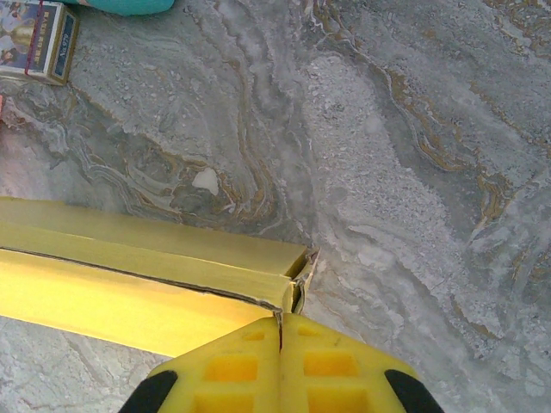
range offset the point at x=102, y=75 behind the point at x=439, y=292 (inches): 2
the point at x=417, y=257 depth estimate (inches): 9
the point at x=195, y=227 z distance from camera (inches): 10
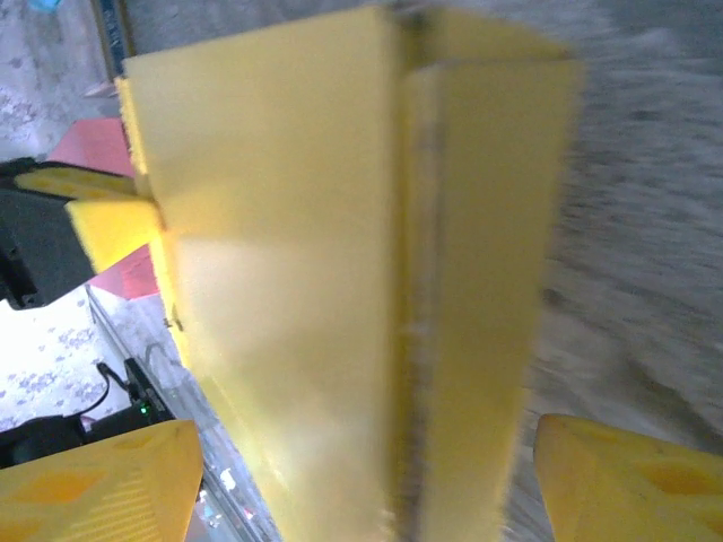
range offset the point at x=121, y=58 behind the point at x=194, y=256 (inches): 3
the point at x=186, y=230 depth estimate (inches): 7
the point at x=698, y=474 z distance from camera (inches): 3
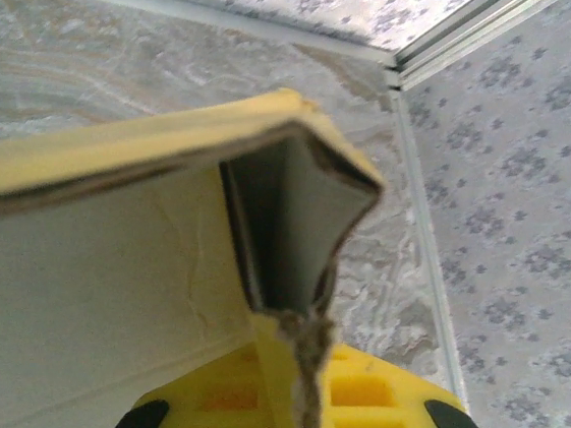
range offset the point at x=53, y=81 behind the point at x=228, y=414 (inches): 9
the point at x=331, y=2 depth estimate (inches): 17
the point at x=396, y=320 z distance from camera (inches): 17
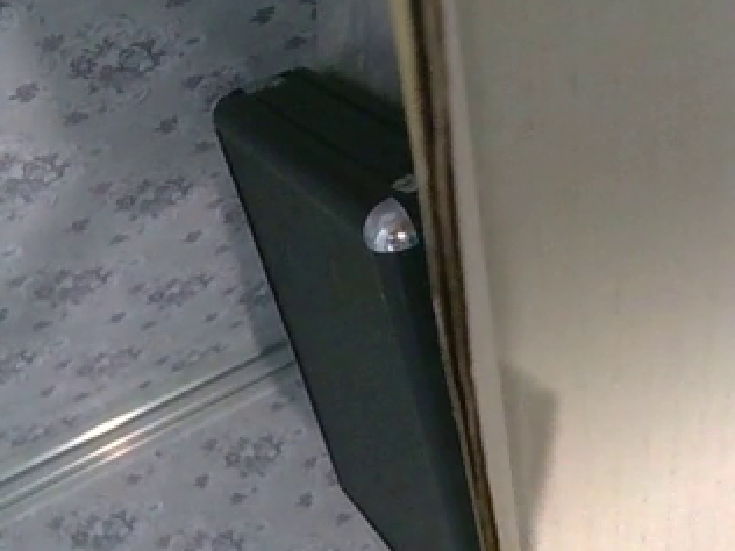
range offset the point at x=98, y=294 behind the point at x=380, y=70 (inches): 8
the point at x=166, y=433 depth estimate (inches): 31
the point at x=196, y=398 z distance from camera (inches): 32
